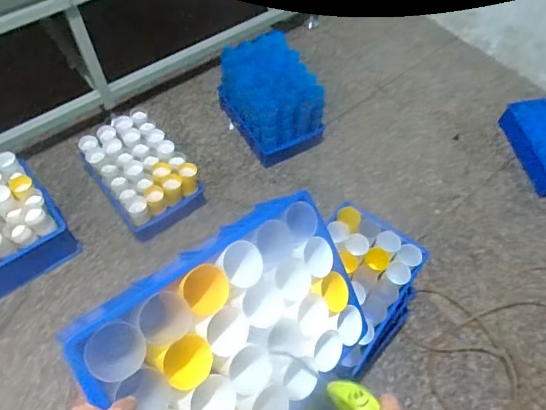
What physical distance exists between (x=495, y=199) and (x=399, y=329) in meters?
0.60

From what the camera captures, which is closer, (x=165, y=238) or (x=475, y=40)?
(x=165, y=238)

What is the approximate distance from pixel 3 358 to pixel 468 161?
1.67 metres

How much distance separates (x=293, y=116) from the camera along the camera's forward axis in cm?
143.6

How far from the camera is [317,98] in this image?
4.728 ft

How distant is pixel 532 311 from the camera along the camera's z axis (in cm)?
133.9

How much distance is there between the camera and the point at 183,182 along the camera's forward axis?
137.1cm

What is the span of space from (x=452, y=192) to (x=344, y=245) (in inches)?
24.90

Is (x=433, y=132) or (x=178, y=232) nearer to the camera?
(x=178, y=232)

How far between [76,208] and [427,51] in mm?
1553

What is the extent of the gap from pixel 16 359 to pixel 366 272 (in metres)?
0.98

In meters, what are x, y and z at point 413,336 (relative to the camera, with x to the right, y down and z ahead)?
(0.411, 0.385, 1.272)

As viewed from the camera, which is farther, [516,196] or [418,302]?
[516,196]

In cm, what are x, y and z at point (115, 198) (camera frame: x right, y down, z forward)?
(-49.9, -2.2, 137.0)

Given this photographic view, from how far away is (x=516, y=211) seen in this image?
1.58m

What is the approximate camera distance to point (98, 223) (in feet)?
4.75

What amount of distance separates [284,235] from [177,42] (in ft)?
4.99

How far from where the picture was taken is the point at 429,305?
4.437 feet

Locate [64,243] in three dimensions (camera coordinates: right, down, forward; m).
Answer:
(-0.640, 0.119, 1.334)

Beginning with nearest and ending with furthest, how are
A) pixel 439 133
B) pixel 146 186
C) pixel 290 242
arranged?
pixel 290 242 < pixel 146 186 < pixel 439 133

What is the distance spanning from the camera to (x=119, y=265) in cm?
136.4

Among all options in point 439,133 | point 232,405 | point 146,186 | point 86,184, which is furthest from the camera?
point 439,133

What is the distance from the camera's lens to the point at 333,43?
1902mm
